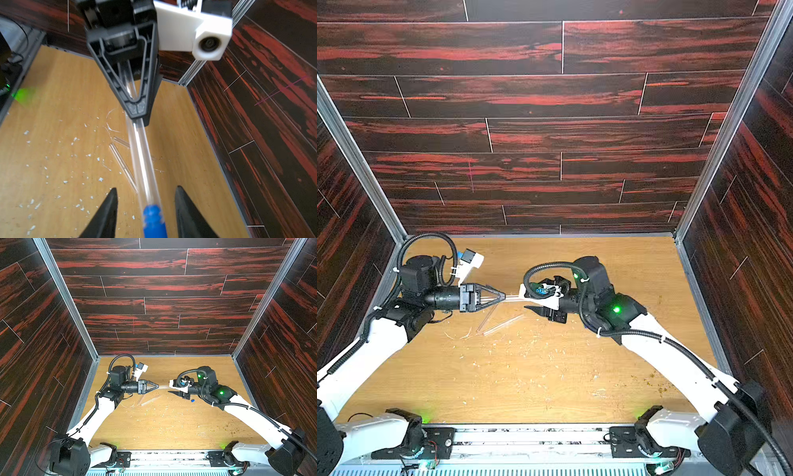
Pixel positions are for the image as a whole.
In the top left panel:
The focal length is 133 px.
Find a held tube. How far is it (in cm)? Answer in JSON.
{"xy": [140, 156], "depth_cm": 10.6}
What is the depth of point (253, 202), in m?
0.45
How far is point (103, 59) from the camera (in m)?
0.13
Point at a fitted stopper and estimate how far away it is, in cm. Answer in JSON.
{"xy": [153, 218], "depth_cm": 9.0}
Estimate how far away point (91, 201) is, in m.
0.31
